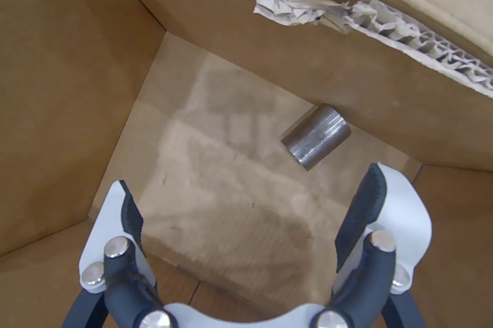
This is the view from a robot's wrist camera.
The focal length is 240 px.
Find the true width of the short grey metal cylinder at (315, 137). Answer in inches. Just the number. 2
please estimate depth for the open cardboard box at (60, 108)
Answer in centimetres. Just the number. 16
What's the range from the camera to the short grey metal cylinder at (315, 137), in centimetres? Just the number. 20
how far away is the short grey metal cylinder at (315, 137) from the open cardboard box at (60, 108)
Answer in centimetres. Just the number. 19
